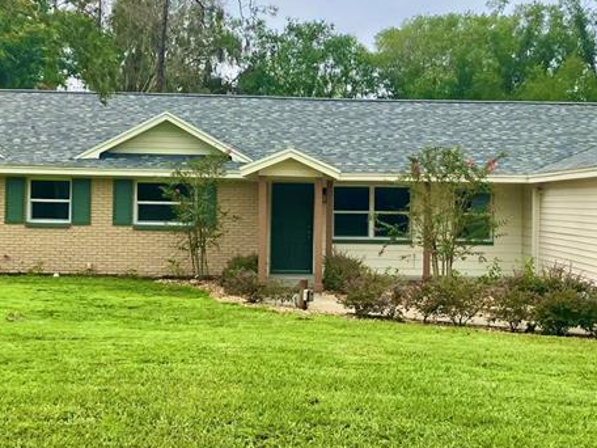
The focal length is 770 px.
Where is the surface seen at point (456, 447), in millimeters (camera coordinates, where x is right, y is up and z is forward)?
(1108, -1552, 5308)

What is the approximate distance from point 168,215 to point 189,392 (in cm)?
1184

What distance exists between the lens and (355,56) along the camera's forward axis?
4737 cm

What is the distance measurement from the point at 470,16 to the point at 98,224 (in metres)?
37.1

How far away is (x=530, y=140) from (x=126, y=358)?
1446 centimetres

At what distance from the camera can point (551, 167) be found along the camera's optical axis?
670 inches

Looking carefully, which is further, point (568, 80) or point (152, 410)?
point (568, 80)

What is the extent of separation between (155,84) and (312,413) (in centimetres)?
3319

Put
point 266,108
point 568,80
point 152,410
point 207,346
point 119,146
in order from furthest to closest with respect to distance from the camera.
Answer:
1. point 568,80
2. point 266,108
3. point 119,146
4. point 207,346
5. point 152,410

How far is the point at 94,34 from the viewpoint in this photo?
647 inches

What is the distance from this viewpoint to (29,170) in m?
17.8

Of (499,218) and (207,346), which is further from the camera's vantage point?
(499,218)

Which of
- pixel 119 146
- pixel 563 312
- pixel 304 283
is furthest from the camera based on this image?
pixel 119 146

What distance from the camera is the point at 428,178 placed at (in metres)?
14.7

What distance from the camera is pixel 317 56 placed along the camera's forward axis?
45.6 meters

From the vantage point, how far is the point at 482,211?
17595mm

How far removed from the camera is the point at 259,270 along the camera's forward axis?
1670 cm

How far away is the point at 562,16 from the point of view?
45639 millimetres

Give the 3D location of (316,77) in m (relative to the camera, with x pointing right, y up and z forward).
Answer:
(1.13, 8.71, 45.44)

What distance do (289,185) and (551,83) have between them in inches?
1142

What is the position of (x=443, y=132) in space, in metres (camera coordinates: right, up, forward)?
(3.97, 2.49, 20.51)

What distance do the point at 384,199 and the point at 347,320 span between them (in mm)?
7016

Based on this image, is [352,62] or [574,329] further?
[352,62]
